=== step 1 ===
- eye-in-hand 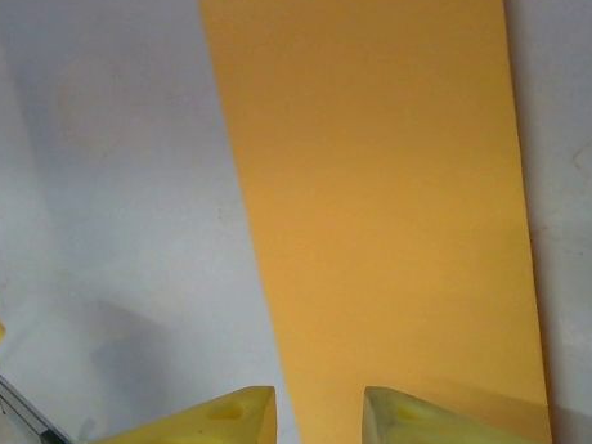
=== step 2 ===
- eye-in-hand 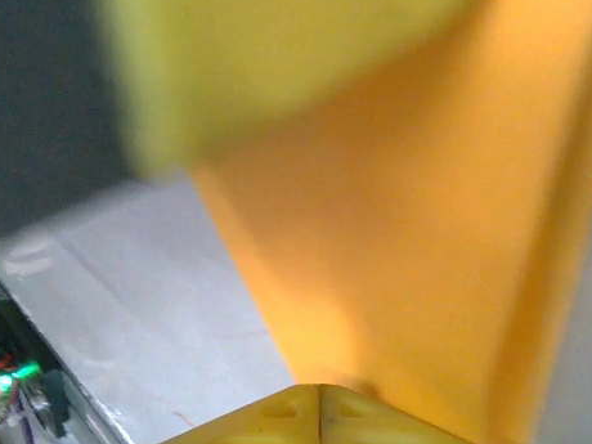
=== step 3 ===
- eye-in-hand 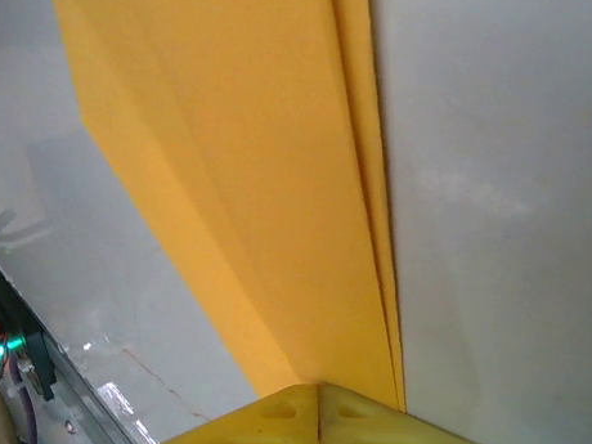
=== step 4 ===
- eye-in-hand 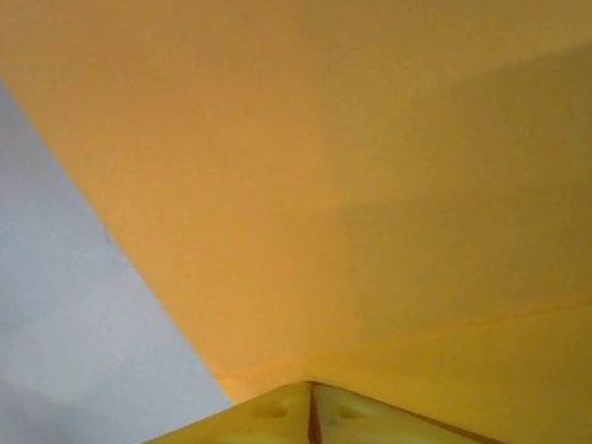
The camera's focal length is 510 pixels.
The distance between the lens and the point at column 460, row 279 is 2.7 in.
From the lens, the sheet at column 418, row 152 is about 2.5 in away.
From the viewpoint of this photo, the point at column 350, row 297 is 3.1 in away.
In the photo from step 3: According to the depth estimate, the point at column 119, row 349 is 7.6 in from the camera.
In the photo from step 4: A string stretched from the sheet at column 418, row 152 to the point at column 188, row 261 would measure 2.1 in.
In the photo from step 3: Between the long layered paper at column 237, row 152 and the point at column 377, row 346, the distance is 1.5 in.
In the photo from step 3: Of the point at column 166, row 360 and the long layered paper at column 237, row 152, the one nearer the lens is the long layered paper at column 237, row 152.
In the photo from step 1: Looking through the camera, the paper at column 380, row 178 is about 5.1 in away.
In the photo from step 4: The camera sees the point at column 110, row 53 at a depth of 3.5 in.
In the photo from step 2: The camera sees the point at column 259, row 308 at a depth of 4.6 in.
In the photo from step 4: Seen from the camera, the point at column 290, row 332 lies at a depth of 3.6 in.
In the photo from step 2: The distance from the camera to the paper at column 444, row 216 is 2.8 in.
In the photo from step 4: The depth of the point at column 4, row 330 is 7.5 in.
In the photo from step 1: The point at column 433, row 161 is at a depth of 4.6 in.
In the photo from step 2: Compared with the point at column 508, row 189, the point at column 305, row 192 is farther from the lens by 1.1 in.
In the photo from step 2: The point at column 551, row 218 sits 2.4 in from the camera.
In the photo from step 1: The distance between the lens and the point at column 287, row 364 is 7.2 in.
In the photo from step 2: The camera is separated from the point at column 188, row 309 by 5.8 in.
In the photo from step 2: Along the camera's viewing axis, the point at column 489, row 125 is 2.5 in out.
